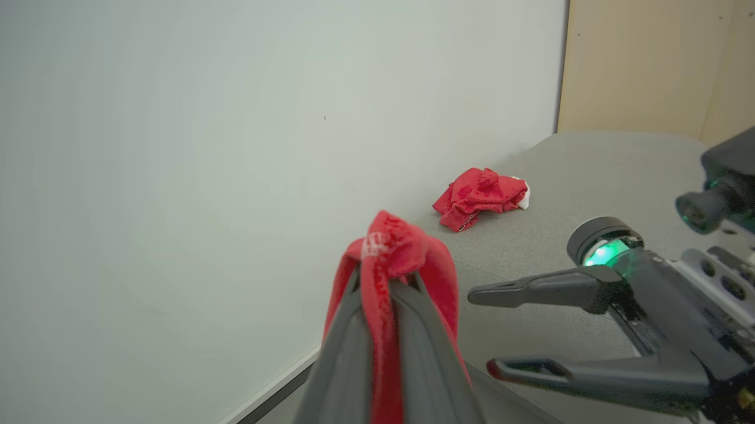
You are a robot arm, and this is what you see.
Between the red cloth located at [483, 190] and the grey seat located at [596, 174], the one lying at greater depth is the grey seat.
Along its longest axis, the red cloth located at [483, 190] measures 0.18 m.
